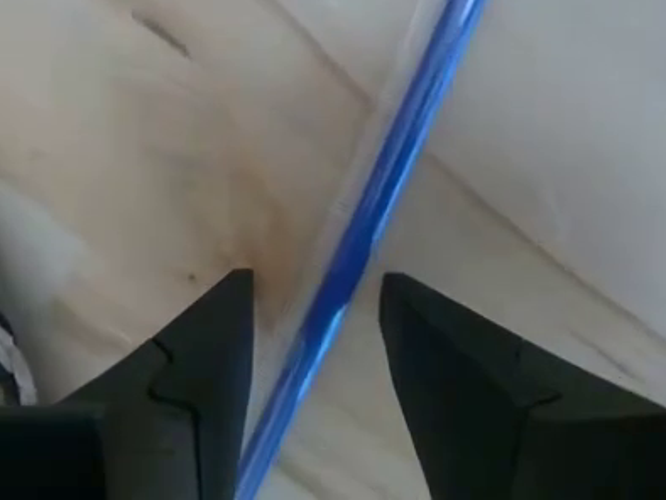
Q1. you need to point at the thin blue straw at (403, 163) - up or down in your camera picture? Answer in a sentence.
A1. In the gripper's camera frame, the direction toward the thin blue straw at (403, 163) is up.

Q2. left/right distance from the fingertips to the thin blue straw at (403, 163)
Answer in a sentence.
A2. Measured sideways from the fingers, the position of the thin blue straw at (403, 163) is 0.5 in right.

